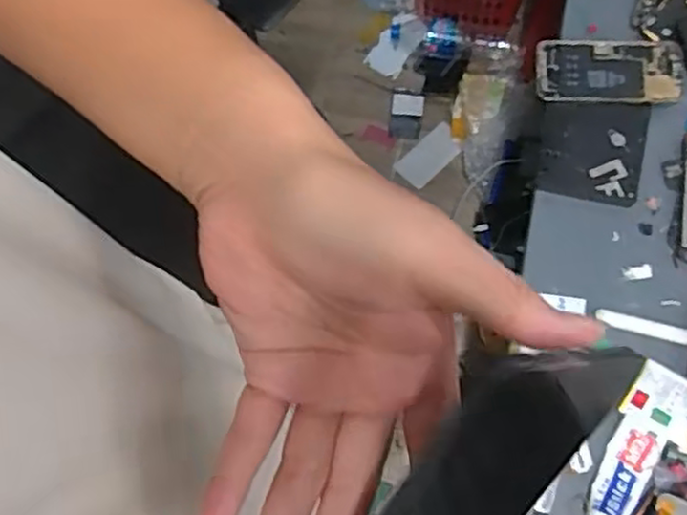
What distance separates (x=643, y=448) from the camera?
26.53 inches

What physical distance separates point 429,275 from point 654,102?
0.657 meters

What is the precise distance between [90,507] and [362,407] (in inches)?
4.12

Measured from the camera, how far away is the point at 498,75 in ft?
5.165

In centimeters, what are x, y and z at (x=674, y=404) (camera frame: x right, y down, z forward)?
(32.4, 14.4, 68.5)

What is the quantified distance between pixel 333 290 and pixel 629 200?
1.955 ft

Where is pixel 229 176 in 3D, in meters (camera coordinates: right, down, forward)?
(-0.041, -0.029, 0.268)

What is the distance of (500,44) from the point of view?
62.62 inches

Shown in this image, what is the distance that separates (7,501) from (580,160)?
0.675 meters

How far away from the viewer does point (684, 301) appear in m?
0.724

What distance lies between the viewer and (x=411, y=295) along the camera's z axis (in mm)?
245

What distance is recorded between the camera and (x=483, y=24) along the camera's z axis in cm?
160.2

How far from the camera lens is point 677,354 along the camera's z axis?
69.9 cm

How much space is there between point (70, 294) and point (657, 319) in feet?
2.031

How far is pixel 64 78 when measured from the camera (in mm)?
316

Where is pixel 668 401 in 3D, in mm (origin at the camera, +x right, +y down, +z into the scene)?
(319, 141, 685)

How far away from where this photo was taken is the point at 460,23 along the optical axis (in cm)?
159.9
